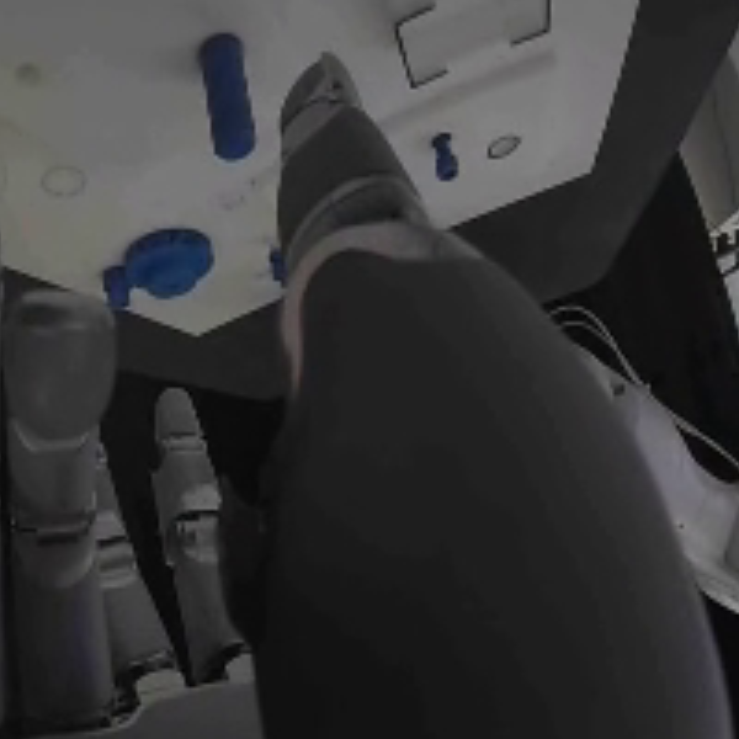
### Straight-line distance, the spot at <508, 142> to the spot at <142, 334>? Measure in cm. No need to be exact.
32

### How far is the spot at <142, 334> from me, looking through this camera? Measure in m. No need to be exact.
0.41

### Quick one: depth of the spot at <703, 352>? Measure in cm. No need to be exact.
144

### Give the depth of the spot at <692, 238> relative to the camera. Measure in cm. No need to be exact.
144

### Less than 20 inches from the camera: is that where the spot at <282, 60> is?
yes

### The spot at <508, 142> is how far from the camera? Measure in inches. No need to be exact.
12

